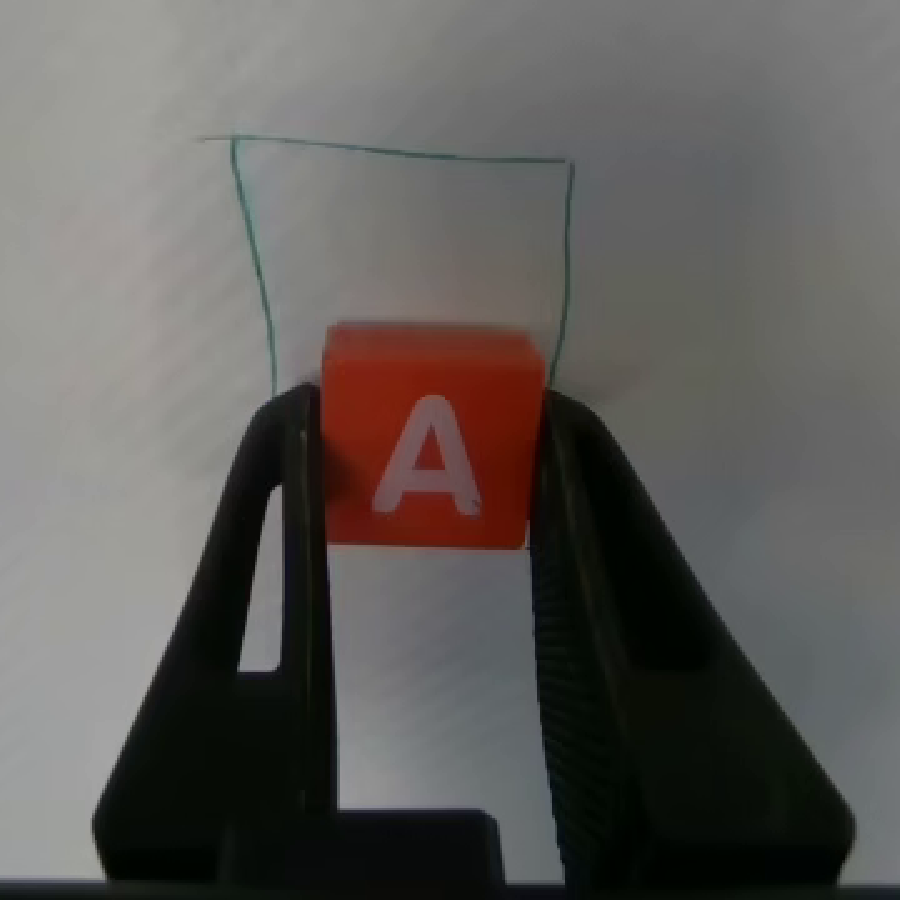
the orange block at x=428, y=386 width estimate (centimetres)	2.9
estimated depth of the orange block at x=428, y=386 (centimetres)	10.6
